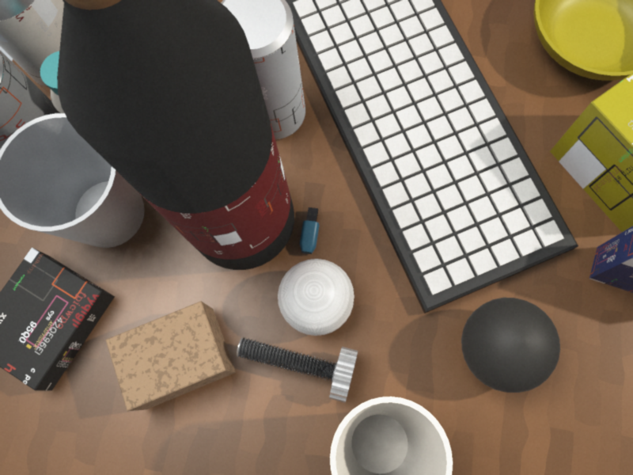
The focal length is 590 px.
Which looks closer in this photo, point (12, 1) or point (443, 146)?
point (12, 1)

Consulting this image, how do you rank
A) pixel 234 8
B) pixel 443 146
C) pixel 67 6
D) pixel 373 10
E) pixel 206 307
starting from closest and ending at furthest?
1. pixel 67 6
2. pixel 234 8
3. pixel 206 307
4. pixel 443 146
5. pixel 373 10

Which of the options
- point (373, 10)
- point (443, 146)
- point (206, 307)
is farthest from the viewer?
point (373, 10)

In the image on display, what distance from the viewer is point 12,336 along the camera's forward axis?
1.458 feet

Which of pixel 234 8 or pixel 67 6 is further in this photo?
pixel 234 8

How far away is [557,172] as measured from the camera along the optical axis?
486 millimetres

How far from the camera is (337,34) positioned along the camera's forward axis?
51.0cm

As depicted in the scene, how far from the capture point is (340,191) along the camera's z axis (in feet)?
1.610

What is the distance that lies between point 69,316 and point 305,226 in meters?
0.192

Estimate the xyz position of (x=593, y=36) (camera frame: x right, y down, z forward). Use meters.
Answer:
(0.240, -0.175, 0.512)

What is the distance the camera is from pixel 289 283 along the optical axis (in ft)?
1.386

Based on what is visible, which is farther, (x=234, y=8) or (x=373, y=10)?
(x=373, y=10)

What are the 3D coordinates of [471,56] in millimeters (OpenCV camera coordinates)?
(132, -154, 503)

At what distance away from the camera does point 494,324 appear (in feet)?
1.306

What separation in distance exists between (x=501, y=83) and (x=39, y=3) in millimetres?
371

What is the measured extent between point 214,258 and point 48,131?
149mm

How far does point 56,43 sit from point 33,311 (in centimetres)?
21.0

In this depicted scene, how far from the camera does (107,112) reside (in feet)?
0.778

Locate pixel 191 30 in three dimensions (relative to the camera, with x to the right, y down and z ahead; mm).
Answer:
(-49, -80, 230)

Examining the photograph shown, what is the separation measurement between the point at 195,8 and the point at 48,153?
0.846ft

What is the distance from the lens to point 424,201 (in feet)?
1.534

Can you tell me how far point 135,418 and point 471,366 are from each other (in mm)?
254

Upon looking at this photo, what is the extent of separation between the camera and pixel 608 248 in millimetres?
441
